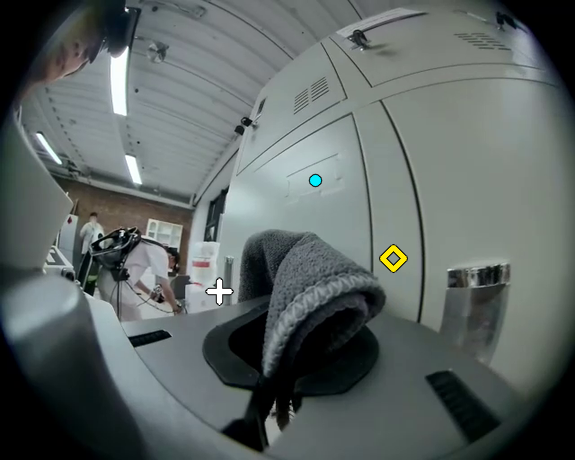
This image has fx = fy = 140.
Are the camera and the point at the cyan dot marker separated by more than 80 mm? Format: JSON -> {"value": true}
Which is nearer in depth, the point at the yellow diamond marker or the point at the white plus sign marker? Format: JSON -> {"value": "point at the yellow diamond marker"}
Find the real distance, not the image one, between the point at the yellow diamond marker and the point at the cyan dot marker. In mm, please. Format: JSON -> {"value_mm": 91}
